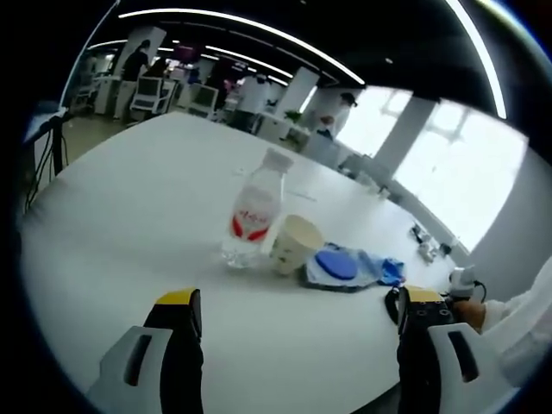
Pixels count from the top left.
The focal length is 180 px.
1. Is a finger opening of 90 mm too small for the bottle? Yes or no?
no
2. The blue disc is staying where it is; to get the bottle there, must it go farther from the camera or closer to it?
farther
